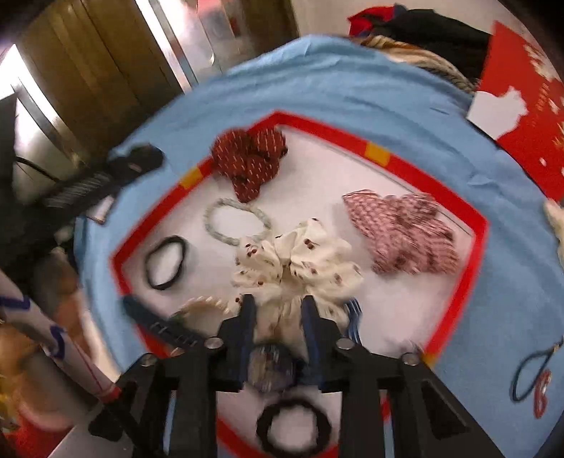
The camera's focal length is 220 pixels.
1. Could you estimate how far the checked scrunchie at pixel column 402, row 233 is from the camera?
approx. 13.3 centimeters
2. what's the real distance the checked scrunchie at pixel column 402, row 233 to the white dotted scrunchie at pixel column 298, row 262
approx. 7.4 centimeters
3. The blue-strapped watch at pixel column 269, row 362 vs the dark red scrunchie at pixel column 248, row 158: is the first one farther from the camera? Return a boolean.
false
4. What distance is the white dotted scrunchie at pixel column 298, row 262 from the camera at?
approx. 13.4 centimeters
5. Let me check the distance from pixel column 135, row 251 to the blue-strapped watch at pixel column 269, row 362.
approx. 18.3 centimeters
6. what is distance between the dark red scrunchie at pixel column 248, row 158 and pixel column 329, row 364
approx. 18.0 centimeters
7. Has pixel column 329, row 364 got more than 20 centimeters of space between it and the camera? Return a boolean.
false
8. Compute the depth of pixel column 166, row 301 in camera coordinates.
approx. 17.1 centimeters
